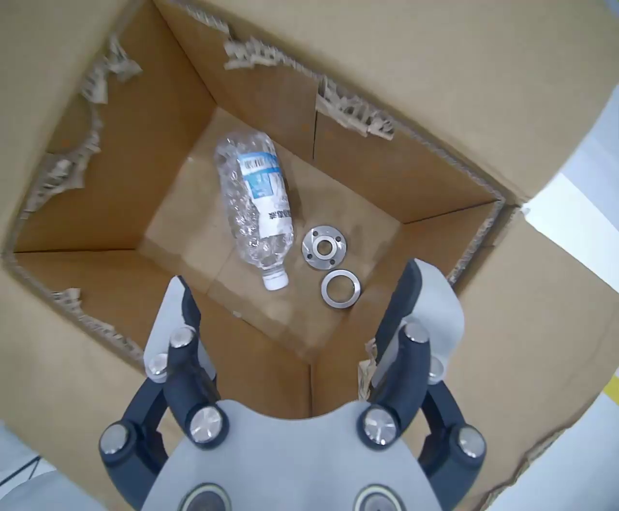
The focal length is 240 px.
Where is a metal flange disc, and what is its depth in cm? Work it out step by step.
Location: (323, 248)
Opposite edges: (324, 225), (324, 270)
Span in the image = 270 − 225 = 45 px
True span ≈ 5.9 cm
Distance = focal length × true span / span in the image = 240 × 5.9 / 45 = 31.5 cm
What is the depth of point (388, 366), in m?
0.076
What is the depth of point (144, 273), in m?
0.284
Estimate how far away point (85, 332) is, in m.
0.167
